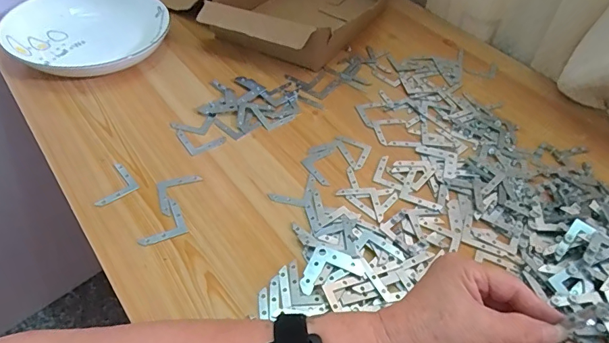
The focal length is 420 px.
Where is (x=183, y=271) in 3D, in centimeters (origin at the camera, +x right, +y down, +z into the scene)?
(-10.3, 8.5, 35.9)

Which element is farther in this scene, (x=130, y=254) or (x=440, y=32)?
(x=440, y=32)

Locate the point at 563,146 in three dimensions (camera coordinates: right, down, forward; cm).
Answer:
(31.6, -3.1, 51.5)

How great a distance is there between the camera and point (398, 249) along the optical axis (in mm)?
380

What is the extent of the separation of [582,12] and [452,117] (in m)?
0.207

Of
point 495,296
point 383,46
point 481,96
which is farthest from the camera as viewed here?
point 383,46

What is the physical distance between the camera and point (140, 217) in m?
0.393

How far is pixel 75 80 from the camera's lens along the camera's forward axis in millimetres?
519

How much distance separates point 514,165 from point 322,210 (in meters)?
0.235

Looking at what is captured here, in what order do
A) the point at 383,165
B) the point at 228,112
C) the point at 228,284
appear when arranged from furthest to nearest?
the point at 228,112
the point at 383,165
the point at 228,284

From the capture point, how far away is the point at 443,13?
72.4 centimetres

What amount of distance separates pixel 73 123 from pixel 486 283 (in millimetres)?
446

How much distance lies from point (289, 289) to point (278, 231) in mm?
60

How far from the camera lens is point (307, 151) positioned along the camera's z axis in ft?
1.544

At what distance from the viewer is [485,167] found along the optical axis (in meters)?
0.465

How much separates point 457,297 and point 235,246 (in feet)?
0.645

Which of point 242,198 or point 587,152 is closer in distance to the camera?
point 242,198

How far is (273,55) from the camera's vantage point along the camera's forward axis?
57.4 centimetres

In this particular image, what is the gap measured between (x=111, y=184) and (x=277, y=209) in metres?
0.167

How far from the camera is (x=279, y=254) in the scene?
37.3 centimetres

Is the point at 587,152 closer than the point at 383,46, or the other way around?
the point at 587,152

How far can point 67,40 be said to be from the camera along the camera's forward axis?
60.3 centimetres

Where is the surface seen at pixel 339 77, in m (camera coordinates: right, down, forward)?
(0.048, -0.129, 0.579)
